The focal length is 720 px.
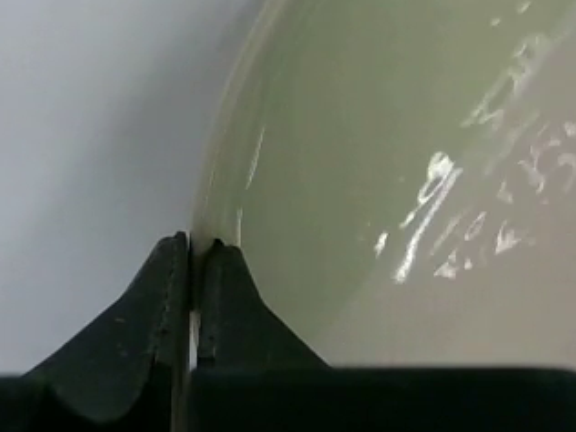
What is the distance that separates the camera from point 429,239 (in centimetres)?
17.3

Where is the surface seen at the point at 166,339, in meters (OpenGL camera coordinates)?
(-0.016, -0.016, -0.095)

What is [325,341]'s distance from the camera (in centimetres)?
16.9

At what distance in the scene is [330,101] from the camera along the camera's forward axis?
0.493 ft

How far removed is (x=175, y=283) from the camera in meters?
0.117

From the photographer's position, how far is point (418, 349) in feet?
0.592

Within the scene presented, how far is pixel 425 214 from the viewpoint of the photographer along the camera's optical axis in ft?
0.558

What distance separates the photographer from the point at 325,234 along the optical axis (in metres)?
0.160

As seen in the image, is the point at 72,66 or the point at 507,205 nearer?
the point at 507,205

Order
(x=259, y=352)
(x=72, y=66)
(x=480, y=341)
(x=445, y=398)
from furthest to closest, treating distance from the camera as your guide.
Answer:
(x=72, y=66) → (x=480, y=341) → (x=259, y=352) → (x=445, y=398)

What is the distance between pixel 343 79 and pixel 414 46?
18 millimetres

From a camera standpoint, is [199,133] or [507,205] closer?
[507,205]

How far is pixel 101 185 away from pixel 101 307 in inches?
2.15

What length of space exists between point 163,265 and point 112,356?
0.040 m

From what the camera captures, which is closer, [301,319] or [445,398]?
[445,398]

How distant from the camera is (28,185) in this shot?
266 mm

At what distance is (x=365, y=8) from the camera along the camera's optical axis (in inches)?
5.78

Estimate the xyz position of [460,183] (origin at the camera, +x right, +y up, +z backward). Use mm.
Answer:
(40, 8, -171)

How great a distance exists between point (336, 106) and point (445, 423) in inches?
4.78

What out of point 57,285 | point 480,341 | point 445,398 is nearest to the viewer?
point 445,398

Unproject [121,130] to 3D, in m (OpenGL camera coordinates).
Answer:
(-0.060, 0.031, -0.252)

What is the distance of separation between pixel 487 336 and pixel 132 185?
13.7cm

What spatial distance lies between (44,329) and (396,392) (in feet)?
0.932
